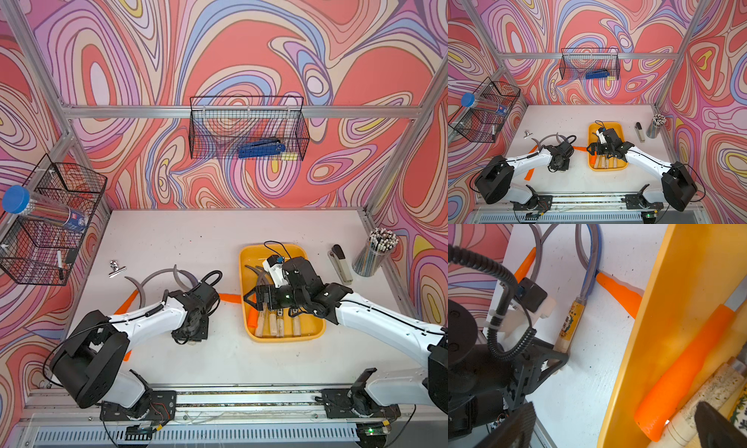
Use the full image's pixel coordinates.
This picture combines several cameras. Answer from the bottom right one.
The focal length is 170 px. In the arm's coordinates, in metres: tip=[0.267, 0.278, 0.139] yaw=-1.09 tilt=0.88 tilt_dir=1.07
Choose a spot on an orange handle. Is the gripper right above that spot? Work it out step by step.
Orange handle: at (683, 374)
Where the gripper would land: (670, 388)
Offset right in the picture ≈ 0.014 m
Offset up in the picture ≈ 0.013 m
Picture right, in the arm's axes = (cos(yaw), sin(yaw)) = (cos(-1.09), sin(-1.09)) = (0.462, -0.887)
Picture up, in the arm's axes = (-sin(yaw), cos(yaw)) = (0.887, 0.462)
Move = offset right * picture right + offset up * picture up = 0.014 * (0.462, -0.887) + 0.013 * (0.887, 0.462) = (0.018, -0.006) m
Target = tip + move = (0.267, 0.278) + (0.018, -0.006) = (0.285, 0.272) m
Length of the move = sqrt(0.018^2 + (-0.006)^2) = 0.019 m
Lined up (within 0.02 m)? 0.019 < 0.02, so yes
